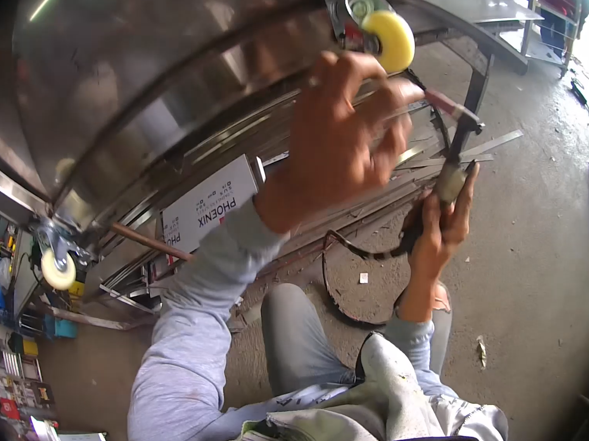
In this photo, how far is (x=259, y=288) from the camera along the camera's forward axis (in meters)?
1.005

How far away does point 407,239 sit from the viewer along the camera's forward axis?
0.331 m

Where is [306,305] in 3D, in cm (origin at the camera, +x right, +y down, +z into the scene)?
(3.0, 22.7, 61.1)

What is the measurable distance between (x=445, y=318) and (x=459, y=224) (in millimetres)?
335

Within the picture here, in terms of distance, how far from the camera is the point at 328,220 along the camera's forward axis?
0.986 m

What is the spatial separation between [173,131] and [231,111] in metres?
0.096

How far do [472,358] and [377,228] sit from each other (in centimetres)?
67.4

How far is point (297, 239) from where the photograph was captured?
3.252ft

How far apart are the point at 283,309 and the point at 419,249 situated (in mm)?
406

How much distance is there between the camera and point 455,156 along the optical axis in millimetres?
249

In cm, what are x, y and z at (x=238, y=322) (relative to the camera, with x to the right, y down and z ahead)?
(-24.0, 43.4, 92.6)

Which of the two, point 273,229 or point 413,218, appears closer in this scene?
point 273,229

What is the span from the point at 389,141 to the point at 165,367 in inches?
12.72

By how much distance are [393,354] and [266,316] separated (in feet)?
1.472

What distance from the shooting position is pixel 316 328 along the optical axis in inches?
22.91

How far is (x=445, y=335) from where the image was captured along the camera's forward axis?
17.41 inches

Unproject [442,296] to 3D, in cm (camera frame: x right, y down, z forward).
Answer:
(35.9, 18.9, 48.1)

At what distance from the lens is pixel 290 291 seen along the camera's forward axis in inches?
24.45

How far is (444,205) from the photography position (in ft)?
0.902
